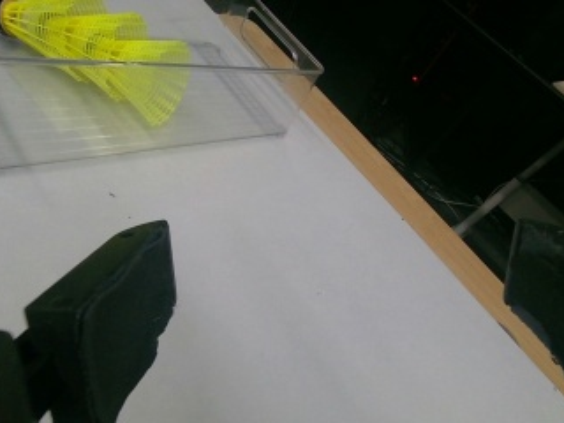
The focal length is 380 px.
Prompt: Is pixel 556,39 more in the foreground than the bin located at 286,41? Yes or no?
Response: no

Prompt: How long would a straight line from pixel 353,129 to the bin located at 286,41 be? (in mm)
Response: about 173mm

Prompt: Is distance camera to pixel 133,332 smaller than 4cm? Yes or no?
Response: no

